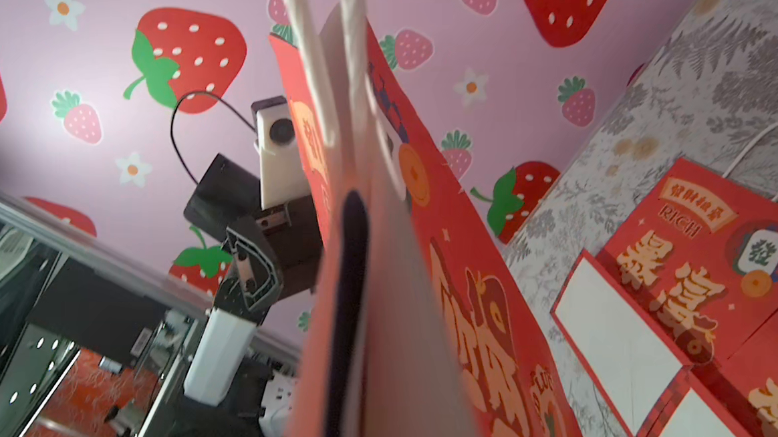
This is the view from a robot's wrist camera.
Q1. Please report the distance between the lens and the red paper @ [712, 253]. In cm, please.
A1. About 49.1 centimeters

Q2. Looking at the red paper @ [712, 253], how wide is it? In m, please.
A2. About 0.191 meters

